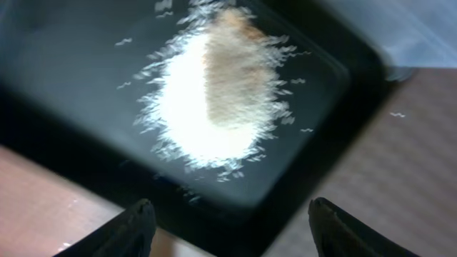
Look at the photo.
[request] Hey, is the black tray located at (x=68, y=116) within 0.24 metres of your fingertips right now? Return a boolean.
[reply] true
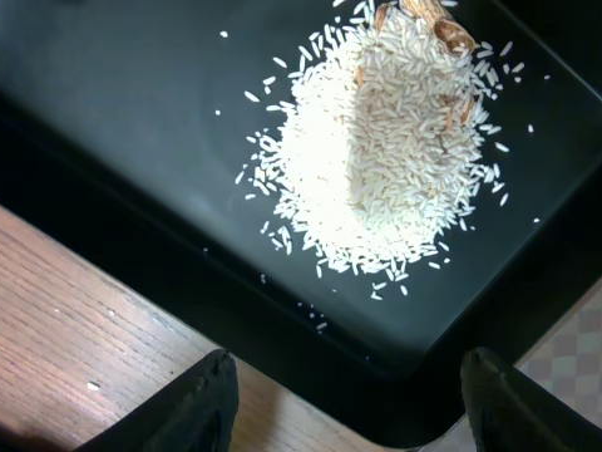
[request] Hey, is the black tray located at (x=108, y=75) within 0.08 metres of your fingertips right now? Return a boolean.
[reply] false
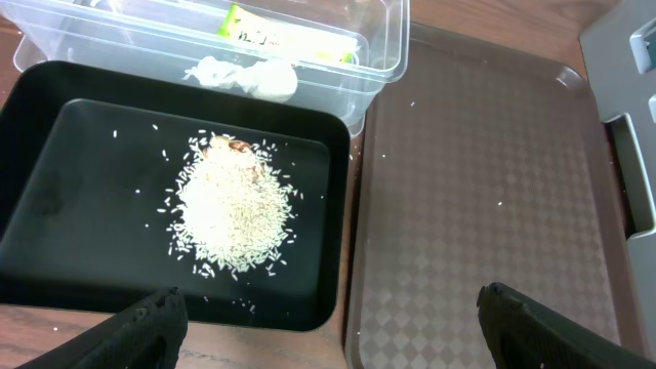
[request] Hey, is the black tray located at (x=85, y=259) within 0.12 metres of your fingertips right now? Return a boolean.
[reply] false
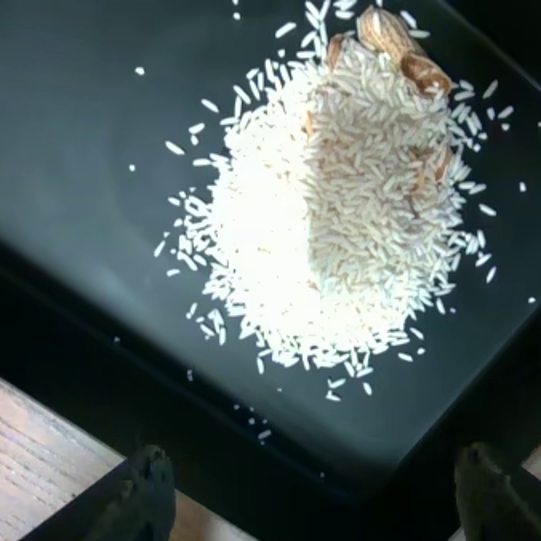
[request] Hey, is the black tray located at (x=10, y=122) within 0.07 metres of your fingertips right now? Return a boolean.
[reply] false
